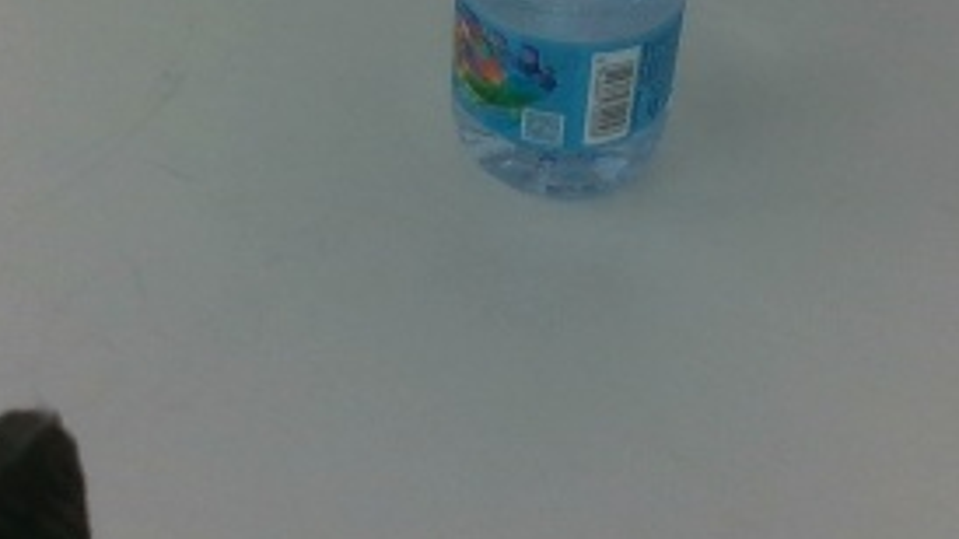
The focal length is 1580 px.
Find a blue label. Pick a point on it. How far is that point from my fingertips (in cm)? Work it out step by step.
Where the fingertips would meet: pixel (572, 513), depth: about 11.9 cm
Blue label: pixel (565, 96), depth: about 42.1 cm
Ahead = object depth - fingertip depth = 42.1 - 11.9 = 30.2 cm
Right of the fingertips: about 1.5 cm
Down from the fingertips: about -3.0 cm
Distance = sqrt(ahead^2 + right^2 + down^2) = sqrt(30.2^2 + 1.5^2 + (-3.0)^2) = 30.4 cm
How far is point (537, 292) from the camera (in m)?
0.43
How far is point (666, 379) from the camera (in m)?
0.41
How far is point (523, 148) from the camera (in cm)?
44.0
